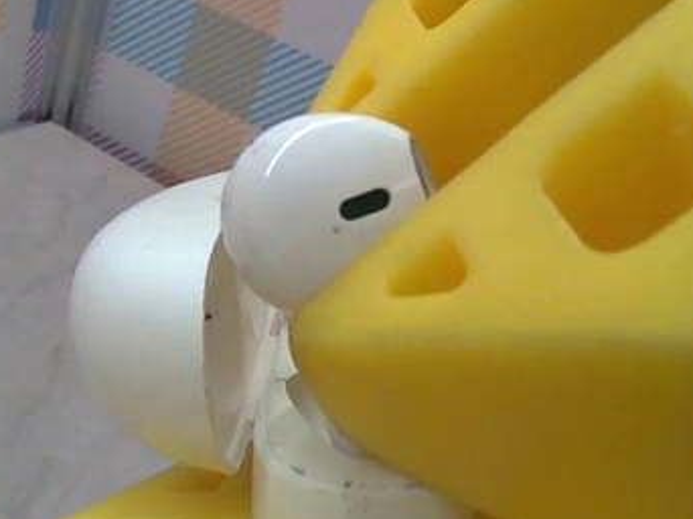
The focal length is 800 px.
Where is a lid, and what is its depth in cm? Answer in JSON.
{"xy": [179, 349], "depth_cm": 6.3}
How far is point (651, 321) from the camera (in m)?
0.038
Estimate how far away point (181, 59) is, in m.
0.784
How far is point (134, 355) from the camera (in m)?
0.064
